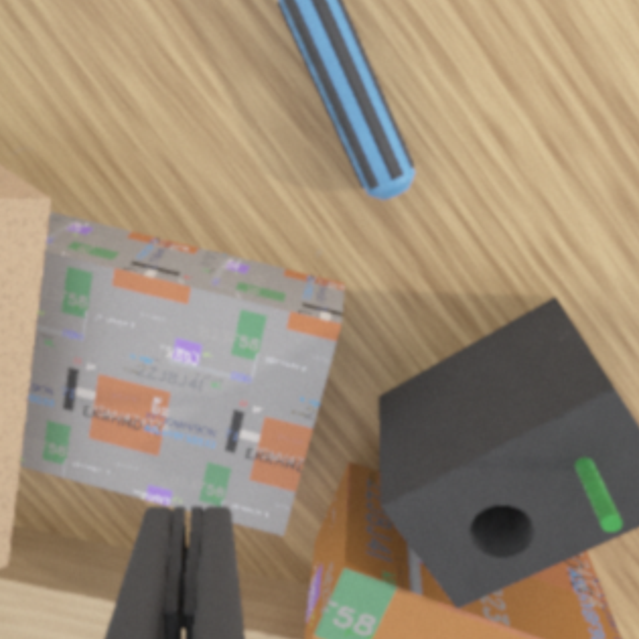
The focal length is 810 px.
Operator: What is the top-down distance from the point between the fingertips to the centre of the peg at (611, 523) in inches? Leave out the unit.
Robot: 3
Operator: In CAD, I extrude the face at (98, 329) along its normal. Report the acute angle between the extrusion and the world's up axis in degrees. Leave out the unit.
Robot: 0
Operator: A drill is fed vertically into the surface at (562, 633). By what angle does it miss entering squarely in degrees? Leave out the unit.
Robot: 90
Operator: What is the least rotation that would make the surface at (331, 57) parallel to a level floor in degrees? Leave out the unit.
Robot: 7
